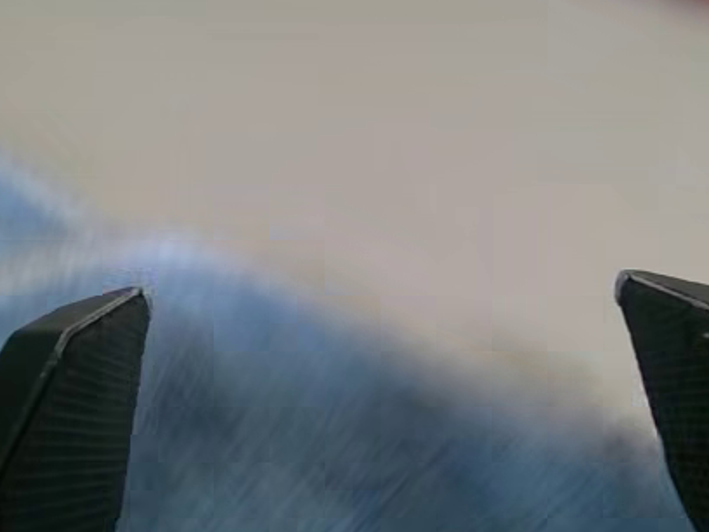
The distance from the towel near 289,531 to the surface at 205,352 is 4 centimeters.
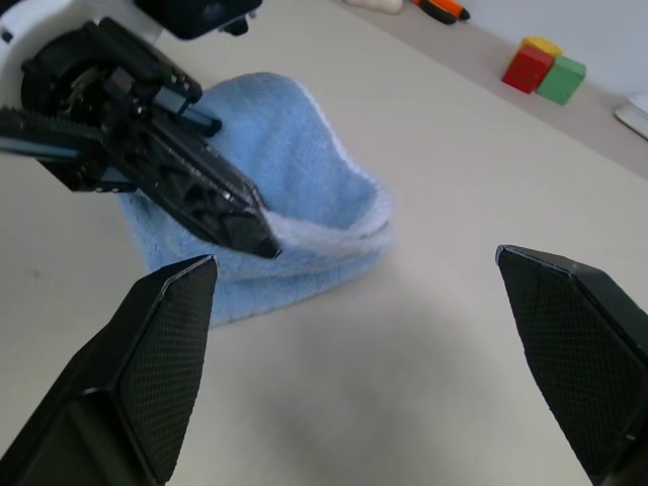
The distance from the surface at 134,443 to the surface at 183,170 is 9 centimeters.
